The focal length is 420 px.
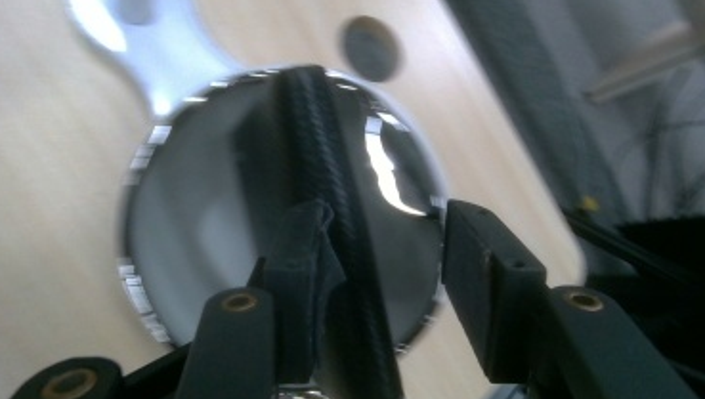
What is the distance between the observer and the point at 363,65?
28.2cm

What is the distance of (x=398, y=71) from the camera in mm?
292

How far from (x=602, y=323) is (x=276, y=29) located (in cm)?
24.9

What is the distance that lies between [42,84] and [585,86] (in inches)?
63.09

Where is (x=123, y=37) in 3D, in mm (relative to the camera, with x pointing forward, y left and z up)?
(207, 116, 82)

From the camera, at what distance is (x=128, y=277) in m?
0.143

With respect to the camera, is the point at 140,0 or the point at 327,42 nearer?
the point at 140,0

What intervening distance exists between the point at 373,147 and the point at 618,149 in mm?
1610

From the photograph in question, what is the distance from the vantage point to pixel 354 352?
0.096 m

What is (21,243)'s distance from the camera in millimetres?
188

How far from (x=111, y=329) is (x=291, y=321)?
16.8 cm

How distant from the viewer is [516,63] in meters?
1.335

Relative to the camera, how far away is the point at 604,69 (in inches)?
58.47

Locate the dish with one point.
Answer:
(148, 235)

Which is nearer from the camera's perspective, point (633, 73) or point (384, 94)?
point (384, 94)

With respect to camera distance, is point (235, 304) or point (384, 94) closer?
point (235, 304)

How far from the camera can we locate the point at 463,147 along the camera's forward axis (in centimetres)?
30.3

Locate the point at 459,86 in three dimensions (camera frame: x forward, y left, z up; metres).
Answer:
(0.313, -0.080, 0.084)
